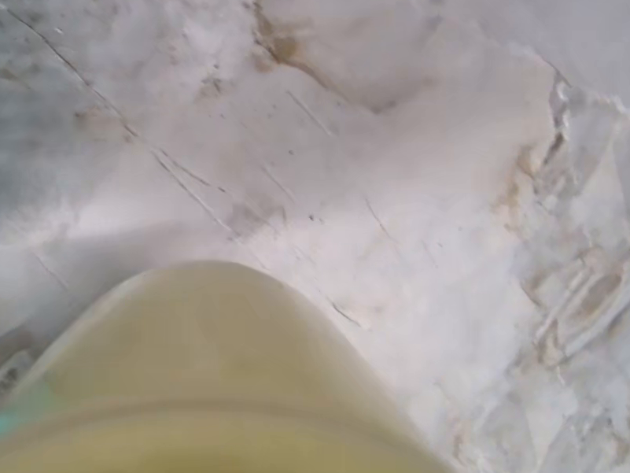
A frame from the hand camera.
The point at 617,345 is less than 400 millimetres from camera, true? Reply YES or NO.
YES
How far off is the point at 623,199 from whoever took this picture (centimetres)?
Depth: 28.5 centimetres.
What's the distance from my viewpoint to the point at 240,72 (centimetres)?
Somewhere near 24.3 centimetres.
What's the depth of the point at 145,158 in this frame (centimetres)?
Roughly 23.6 centimetres.
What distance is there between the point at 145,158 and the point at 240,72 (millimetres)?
About 57 millimetres apart.
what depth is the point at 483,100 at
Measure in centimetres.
26.8 centimetres or so.
